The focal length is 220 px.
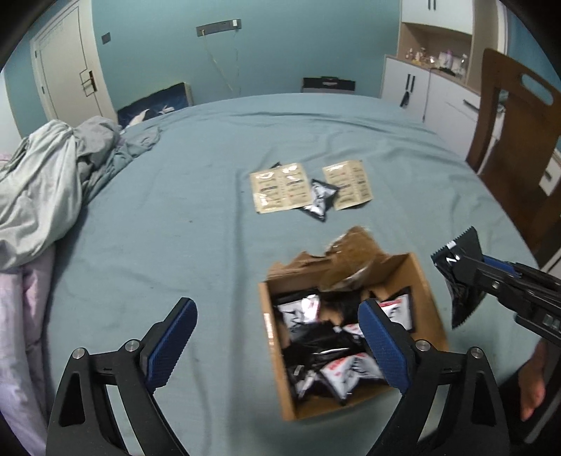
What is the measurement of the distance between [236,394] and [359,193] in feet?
1.142

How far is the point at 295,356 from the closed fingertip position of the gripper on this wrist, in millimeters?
106

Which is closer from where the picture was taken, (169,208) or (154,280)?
(154,280)

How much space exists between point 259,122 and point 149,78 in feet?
4.790

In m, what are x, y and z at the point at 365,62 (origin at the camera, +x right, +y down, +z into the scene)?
(0.704, -1.439, 1.212)

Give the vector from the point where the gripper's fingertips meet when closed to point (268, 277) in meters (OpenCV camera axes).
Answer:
(-0.009, 0.000, 0.067)

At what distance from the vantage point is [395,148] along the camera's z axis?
47.8cm

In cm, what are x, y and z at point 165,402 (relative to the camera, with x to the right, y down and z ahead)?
(-13.3, 19.2, 17.6)

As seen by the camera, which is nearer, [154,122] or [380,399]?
[380,399]

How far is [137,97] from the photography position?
122.3 cm

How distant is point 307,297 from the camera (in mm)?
223

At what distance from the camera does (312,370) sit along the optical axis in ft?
0.587

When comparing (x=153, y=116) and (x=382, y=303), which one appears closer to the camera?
(x=382, y=303)

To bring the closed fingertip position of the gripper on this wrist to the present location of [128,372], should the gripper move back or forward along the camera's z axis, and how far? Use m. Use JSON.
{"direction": "back", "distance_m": 0.082}

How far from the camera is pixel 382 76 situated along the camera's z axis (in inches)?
51.09

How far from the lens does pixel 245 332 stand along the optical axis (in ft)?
0.769

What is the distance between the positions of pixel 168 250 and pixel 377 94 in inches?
78.45

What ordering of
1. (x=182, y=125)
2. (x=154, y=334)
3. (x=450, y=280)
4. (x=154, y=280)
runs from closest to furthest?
(x=154, y=334) → (x=450, y=280) → (x=154, y=280) → (x=182, y=125)

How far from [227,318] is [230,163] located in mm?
329

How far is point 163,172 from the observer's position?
0.446 m

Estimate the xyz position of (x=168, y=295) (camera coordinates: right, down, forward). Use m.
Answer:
(-0.150, 0.075, 0.263)

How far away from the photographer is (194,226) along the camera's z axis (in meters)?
0.337

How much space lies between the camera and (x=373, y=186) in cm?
38.9

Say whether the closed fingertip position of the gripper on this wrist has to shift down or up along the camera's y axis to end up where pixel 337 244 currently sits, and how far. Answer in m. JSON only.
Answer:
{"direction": "up", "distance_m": 0.030}

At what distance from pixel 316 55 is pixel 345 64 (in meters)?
0.247

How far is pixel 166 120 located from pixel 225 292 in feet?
2.558

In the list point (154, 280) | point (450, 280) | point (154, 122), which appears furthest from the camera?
point (154, 122)
